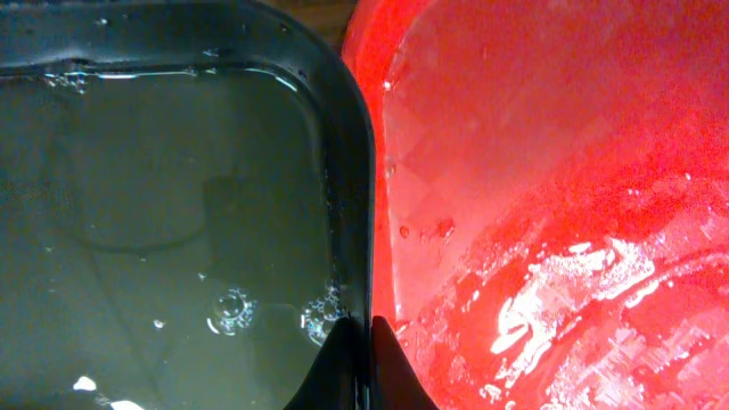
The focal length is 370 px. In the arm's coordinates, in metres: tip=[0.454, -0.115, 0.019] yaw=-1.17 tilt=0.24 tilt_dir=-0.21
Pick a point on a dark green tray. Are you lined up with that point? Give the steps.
Dark green tray: pixel (354, 171)
Spot straight below the gripper: (355, 304)
Error right in the picture ≈ 0.000 m
Error up in the picture ≈ 0.040 m
Picture right, in the arm's axes = (cos(yaw), sin(yaw)) = (cos(-1.17), sin(-1.17)) = (0.390, -0.921)
Picture up, in the arm's axes = (-sin(yaw), cos(yaw)) = (0.921, 0.390)
Move = error right × picture right + error up × picture up = 0.000 × (0.390, -0.921) + 0.040 × (0.921, 0.390) = (0.037, 0.016) m
Target = tip + move = (0.454, -0.115) + (0.037, 0.016) = (0.491, -0.099) m
Length of the move = √(0.037² + 0.016²) = 0.040 m
Lined up (within 0.02 m)? 0.040 ≥ 0.02, so no
